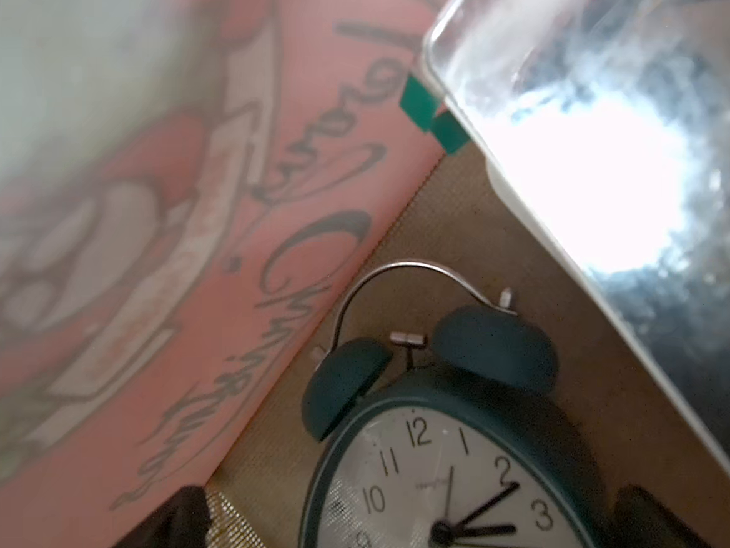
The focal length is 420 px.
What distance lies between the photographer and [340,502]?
11.8cm

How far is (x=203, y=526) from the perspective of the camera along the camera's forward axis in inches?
3.95

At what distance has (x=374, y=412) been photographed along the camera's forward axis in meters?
0.111

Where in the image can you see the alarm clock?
(462, 527)

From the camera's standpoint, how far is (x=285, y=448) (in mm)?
177

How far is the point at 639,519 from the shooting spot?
0.266 feet

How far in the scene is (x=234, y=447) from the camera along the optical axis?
18.6 centimetres
